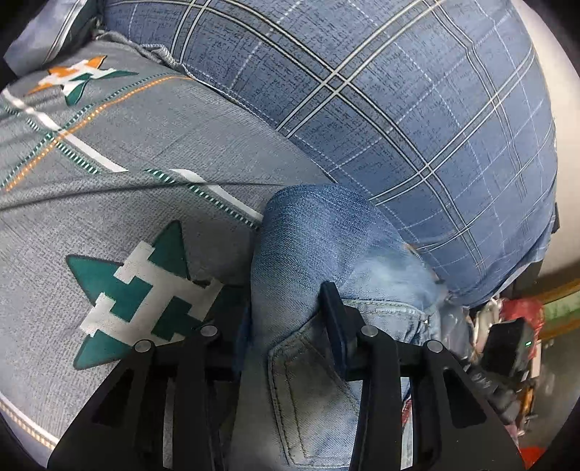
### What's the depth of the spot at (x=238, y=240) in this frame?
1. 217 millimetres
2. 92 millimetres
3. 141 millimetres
3. 141 millimetres

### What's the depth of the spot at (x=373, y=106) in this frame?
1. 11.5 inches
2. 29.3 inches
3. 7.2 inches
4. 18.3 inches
3. 7.2 inches

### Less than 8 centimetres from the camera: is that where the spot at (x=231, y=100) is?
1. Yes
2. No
2. No

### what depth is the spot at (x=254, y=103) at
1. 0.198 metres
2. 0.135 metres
1. 0.198 metres

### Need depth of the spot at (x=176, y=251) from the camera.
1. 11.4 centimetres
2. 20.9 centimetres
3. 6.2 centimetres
1. 11.4 centimetres

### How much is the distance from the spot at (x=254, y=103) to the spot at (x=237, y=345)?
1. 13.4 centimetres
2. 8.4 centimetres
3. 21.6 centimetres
3. 21.6 centimetres

